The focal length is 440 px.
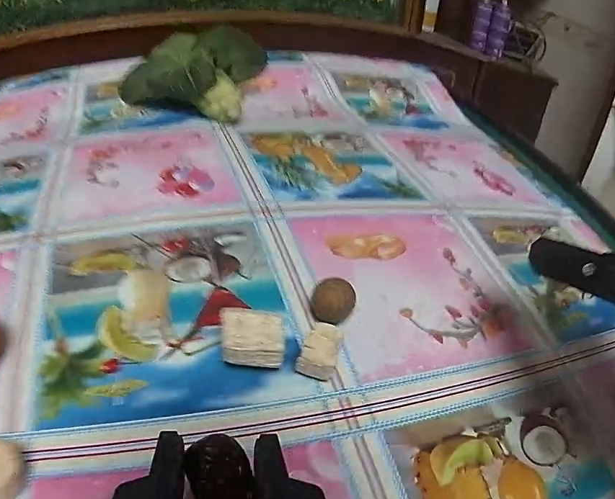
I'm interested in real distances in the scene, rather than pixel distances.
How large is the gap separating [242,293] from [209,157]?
159 millimetres

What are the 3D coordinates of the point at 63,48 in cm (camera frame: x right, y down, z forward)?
(-62.1, -58.6, 99.9)

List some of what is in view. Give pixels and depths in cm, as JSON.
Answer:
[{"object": "brown round fruit", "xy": [332, 299], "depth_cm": 21.3}, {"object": "dark red date", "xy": [221, 480], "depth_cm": 9.8}, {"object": "leafy green vegetable", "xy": [197, 70], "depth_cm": 38.7}]

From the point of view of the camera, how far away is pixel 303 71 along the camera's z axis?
52.9 cm

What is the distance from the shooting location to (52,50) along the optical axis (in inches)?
38.91

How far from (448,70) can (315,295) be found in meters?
1.427

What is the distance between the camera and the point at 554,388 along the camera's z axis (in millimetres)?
216

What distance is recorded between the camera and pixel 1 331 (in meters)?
0.182

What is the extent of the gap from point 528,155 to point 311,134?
28.7cm

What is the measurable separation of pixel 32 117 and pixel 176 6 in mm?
923

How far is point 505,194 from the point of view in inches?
15.51

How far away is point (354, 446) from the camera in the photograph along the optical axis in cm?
17.0

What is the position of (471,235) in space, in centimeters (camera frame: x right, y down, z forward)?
(12.3, -1.4, 31.8)

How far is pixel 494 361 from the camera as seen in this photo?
223 mm

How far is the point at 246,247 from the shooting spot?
25.9 centimetres

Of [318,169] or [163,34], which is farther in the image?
[163,34]

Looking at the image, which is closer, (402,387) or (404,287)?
(402,387)

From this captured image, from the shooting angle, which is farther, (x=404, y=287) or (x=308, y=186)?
(x=308, y=186)
